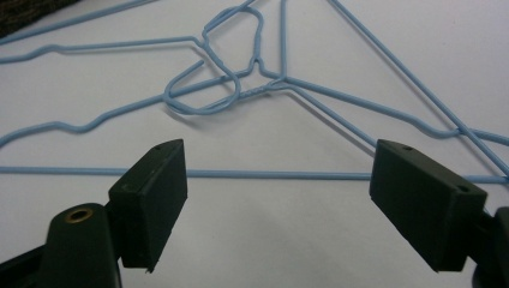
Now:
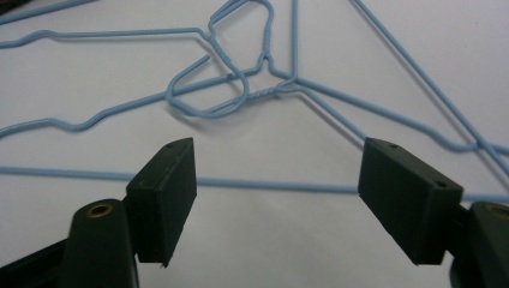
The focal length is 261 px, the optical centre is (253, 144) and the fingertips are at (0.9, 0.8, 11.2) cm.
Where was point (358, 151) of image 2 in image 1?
[347, 142]
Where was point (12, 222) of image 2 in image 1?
[17, 217]
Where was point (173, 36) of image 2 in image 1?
[170, 45]
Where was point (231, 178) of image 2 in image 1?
[224, 169]
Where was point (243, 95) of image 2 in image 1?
[235, 93]
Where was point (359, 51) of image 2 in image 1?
[344, 51]
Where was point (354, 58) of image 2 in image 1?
[340, 58]
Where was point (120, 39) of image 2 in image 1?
[121, 49]
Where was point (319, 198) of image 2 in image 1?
[311, 185]
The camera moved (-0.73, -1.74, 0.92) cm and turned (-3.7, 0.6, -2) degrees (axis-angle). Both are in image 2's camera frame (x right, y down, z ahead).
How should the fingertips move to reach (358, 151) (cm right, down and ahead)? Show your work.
In image 1: (347, 142)
Lens distortion: small
With the camera's turn undone = (347, 142) rotated by (3.7, -0.6, 2) degrees = (344, 128)
Shift in y = 128 − 151 = -23 px
Pixels from centre = 128 − 144 = -16 px
Depth = (focal length × move down − pixels from centre × move ahead) ÷ shift = (261 × (-1.74) − (-16) × 0.92) ÷ (-23) = (-454.14 − (-14.72)) ÷ (-23) = -439.42 ÷ (-23) = 19.1 cm
Right of the camera = (x − centre x) × depth ÷ focal length = (358 − 253) × 19.1 ÷ 261 = 7.7 cm
Down from the camera = (y − centre y) × depth ÷ focal length = (151 − 144) × 19.1 ÷ 261 = 0.5 cm
From the fingertips = (right, down, depth) − fingertips = (7.7, 0.5, 19.1) − (0.9, 0.8, 11.2) = (6.8, -0.3, 7.9) cm
Between the fingers? no
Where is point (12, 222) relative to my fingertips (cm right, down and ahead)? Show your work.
In image 1: (17, 217)
Lens distortion: small
With the camera's turn undone = (17, 217) rotated by (3.7, -0.6, 2) degrees = (13, 192)
Shift in y = 192 − 222 = -30 px
Pixels from centre = 192 − 144 = 48 px
Depth = (focal length × move down − pixels from centre × move ahead) ÷ shift = (261 × (-1.74) − 48 × 0.92) ÷ (-30) = (-454.14 − 44.16) ÷ (-30) = -498.3 ÷ (-30) = 16.6 cm
Right of the camera = (x − centre x) × depth ÷ focal length = (12 − 253) × 16.6 ÷ 261 = -15.3 cm
Down from the camera = (y − centre y) × depth ÷ focal length = (222 − 144) × 16.6 ÷ 261 = 5.0 cm
From the fingertips = (right, down, depth) − fingertips = (-15.3, 5.0, 16.6) − (0.9, 0.8, 11.2) = (-16.2, 4.2, 5.4) cm
Between the fingers? no
